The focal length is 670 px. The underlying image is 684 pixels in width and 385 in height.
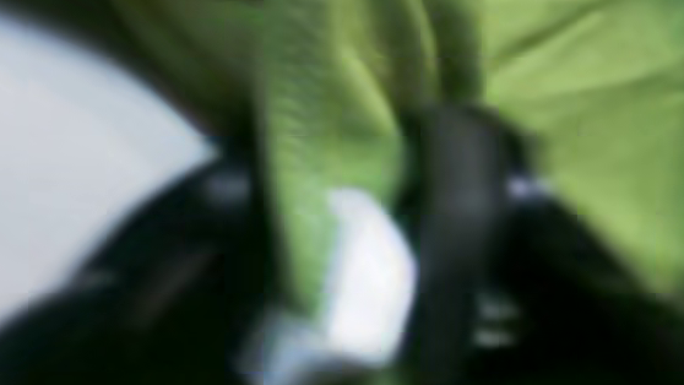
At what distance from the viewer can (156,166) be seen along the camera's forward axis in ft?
0.323

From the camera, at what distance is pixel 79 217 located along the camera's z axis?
94 mm

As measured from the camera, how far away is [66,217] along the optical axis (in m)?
0.093

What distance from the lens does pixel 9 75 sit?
0.091 meters
